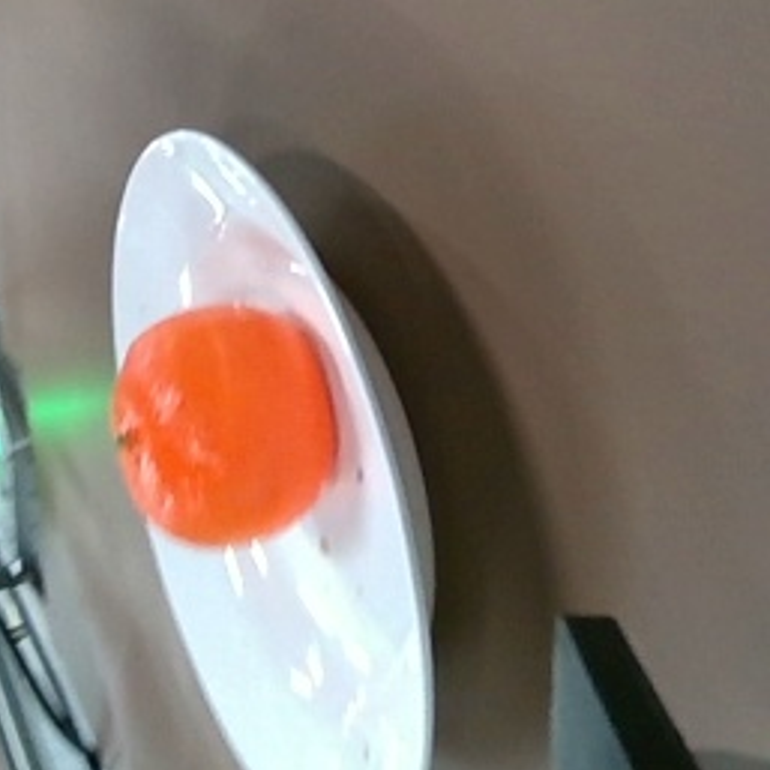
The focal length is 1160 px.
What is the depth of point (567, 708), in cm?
13.8
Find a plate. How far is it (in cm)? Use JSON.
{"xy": [304, 618], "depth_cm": 37.0}
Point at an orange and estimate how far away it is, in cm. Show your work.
Location: (223, 405)
Edges: (200, 310), (248, 536)
Apparent size = √((248 - 200)² + (536 - 310)²) = 231 px
Actual size ≈ 6.6 cm
Depth = focal length × actual size / apparent size = 1160 × 6.6 / 231 = 33.1 cm
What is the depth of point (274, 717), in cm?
36.8
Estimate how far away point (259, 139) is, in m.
0.38
